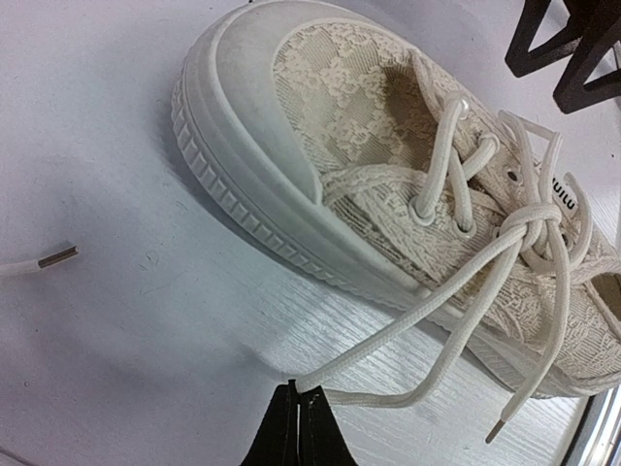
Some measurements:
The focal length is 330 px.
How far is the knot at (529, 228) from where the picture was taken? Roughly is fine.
~82 mm
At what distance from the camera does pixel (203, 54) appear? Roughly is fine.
~87 mm
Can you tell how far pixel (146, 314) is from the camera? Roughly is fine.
~111 mm
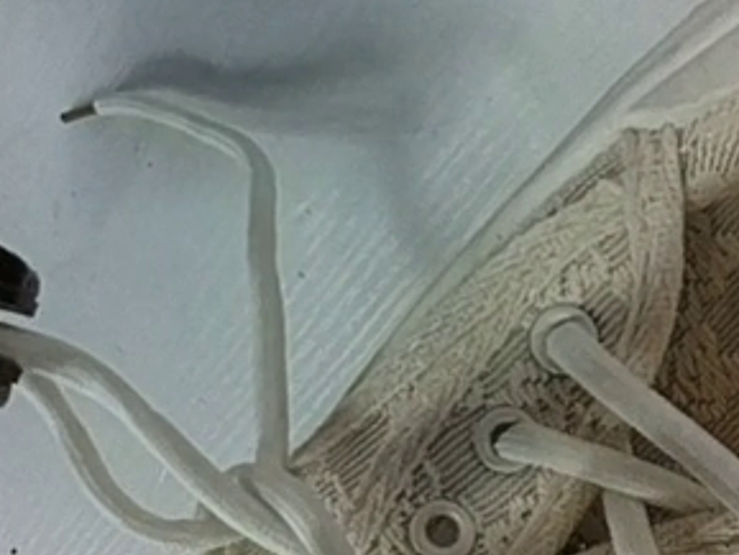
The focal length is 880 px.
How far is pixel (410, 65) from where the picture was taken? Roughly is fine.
~175 mm
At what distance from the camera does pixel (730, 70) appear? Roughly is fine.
~100 mm
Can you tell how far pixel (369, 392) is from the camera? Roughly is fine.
~128 mm
